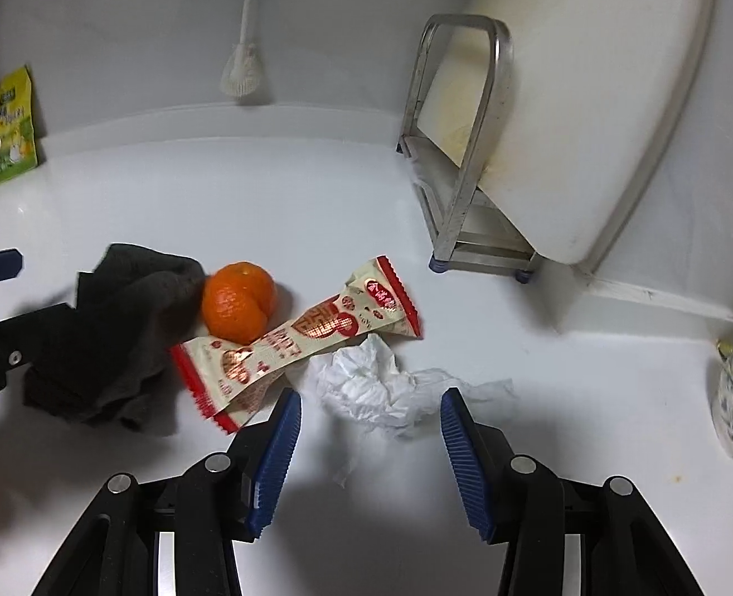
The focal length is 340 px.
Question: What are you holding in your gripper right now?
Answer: Nothing, it's open and empty.

Question: How far would I have to move to get from the metal rack at [469, 162] to the orange at [238, 302] in a straight line in centimeters? No need to be exact.
Answer: About 14 centimetres, straight-line.

Question: Depth of the orange at [238, 302] from the viewer in centimeters? No need to be exact.
Answer: Around 16 centimetres.

Question: I'd like the distance from the camera to the crumpled white tissue at [374, 385]. In centimeters, please. No need to be exact.
Answer: 13 centimetres or so.

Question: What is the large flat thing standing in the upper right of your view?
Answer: A white cutting board.

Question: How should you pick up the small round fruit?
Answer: Close the fingers gently around its sides so the skin isn't bruised or squashed.

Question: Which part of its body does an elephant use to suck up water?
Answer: An elephant sucks up water with its trunk.

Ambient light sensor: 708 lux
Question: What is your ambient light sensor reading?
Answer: 708 lux.

